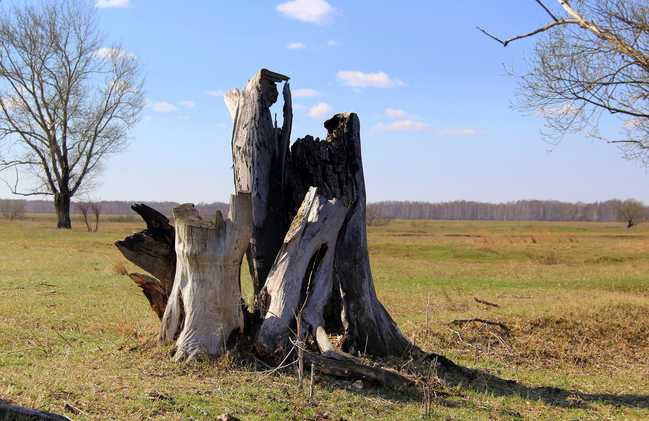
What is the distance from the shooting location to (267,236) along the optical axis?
670 cm

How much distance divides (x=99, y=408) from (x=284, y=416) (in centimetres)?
152

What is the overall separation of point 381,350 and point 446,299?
5.81 metres

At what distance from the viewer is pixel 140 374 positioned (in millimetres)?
5238

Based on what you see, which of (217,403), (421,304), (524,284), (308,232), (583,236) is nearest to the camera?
(217,403)

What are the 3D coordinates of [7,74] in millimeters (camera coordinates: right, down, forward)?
(-23198, -9965, 38625)

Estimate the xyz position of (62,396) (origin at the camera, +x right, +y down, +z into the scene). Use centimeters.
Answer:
(-222, 158, 446)

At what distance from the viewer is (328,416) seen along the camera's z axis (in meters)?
4.60

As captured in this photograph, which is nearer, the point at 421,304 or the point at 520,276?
the point at 421,304

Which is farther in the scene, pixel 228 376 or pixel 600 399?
pixel 600 399

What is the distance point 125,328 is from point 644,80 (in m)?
11.1

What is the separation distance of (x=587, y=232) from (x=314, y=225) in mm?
62407

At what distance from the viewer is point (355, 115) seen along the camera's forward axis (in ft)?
22.0

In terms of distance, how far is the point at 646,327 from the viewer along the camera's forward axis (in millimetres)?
9383

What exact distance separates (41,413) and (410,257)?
21232mm

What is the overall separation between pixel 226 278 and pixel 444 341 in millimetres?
3924

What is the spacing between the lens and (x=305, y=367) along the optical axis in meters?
5.59

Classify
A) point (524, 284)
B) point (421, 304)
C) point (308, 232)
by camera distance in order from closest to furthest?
1. point (308, 232)
2. point (421, 304)
3. point (524, 284)

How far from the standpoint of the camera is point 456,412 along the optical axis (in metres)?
5.10

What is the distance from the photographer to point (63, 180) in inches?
1630

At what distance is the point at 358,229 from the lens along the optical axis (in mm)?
6715

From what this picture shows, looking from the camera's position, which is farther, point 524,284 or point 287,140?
point 524,284

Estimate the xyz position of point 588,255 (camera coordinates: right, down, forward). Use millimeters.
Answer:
(12199, 2085, 24344)
